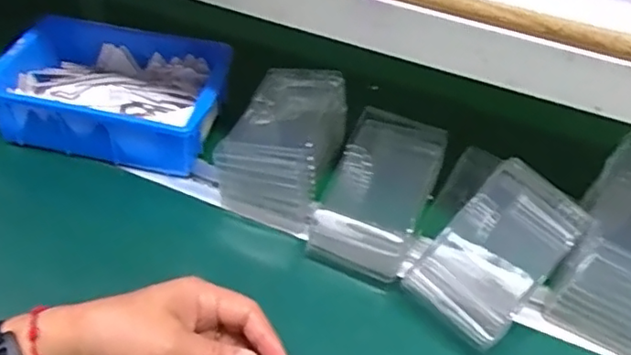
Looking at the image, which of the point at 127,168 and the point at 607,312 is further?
the point at 127,168

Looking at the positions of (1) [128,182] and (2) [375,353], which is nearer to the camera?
(2) [375,353]

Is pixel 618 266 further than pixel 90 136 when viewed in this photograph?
No

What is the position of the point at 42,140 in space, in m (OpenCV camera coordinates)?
(-0.242, -0.033, 0.537)

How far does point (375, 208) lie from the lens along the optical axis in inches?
20.78

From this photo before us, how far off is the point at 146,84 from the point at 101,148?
0.080 meters

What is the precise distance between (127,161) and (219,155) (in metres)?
0.105

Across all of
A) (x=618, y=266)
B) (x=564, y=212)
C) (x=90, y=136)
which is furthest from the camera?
(x=90, y=136)

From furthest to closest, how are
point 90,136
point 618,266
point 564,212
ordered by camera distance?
point 90,136 → point 564,212 → point 618,266

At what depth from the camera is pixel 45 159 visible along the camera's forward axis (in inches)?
21.44

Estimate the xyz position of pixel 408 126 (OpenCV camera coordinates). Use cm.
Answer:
(7.7, -4.3, 52.0)

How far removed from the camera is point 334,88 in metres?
0.525

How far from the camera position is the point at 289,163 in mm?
479

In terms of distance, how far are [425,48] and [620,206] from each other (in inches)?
9.19

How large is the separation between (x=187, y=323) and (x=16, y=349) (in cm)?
10.2

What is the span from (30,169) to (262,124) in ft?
0.705

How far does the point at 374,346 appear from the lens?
1.487 ft

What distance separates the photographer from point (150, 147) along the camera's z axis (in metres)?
0.520

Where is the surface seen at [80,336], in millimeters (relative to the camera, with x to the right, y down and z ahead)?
(-140, 94, 366)

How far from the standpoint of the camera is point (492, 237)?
48.1 centimetres

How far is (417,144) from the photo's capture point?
0.518m

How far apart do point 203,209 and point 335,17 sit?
0.204 metres

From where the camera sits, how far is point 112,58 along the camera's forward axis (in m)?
0.596
